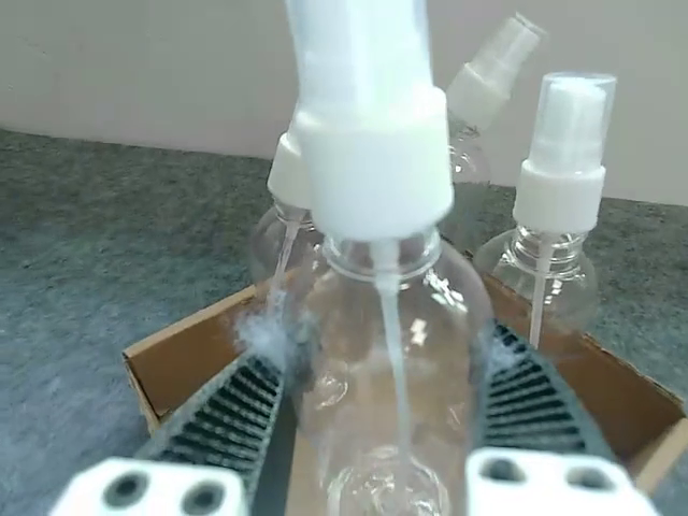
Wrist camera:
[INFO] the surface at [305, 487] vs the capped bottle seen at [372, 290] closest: the capped bottle seen at [372, 290]
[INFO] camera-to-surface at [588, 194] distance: 5 inches
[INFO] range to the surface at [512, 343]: 4 inches
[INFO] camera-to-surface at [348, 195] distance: 3 inches
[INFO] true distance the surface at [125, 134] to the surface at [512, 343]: 15 inches
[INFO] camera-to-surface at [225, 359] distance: 9 inches
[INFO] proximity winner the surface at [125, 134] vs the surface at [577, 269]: the surface at [577, 269]
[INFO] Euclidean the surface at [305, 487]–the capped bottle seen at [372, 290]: 5 inches
